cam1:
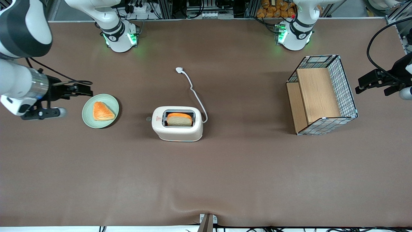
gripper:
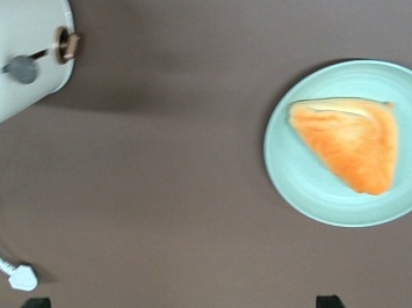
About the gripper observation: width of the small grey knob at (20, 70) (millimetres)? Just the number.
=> 25
